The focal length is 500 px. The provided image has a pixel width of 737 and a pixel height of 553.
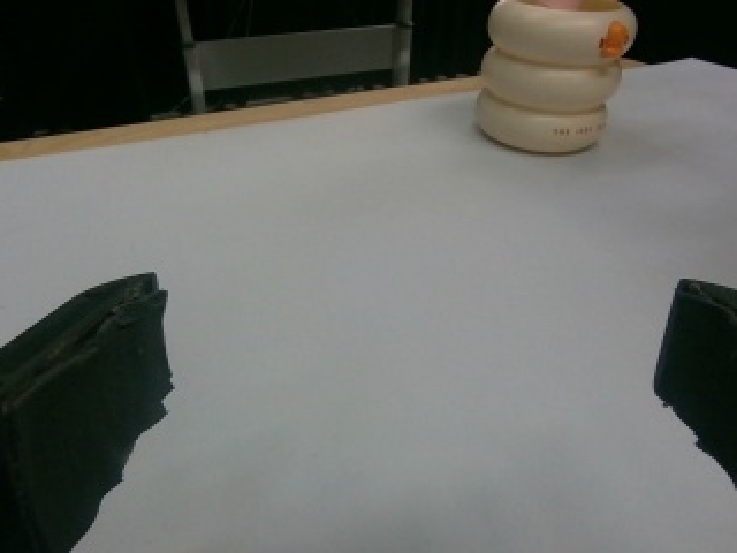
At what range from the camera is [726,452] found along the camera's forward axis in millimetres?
78

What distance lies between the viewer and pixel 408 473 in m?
0.175

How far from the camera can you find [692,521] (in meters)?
0.163

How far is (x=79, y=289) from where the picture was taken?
25.0cm

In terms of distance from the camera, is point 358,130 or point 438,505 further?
point 358,130

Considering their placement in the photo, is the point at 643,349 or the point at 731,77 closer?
the point at 643,349

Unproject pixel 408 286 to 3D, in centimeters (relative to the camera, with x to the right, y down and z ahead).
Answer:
(2.0, 0.5, 25.6)

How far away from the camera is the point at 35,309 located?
23.7 cm

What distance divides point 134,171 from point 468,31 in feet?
7.105

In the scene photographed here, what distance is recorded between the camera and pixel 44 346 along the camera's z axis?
0.064m

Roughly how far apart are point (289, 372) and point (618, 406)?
0.440 ft

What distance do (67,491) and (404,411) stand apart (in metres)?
0.146

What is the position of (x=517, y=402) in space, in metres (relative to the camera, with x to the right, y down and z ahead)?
(0.059, 0.050, 0.200)

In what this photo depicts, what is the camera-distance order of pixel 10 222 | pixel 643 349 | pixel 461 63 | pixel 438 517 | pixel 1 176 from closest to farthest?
pixel 438 517
pixel 643 349
pixel 10 222
pixel 1 176
pixel 461 63

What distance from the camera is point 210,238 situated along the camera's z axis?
286 mm

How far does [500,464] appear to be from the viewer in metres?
0.178

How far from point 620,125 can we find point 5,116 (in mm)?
1698
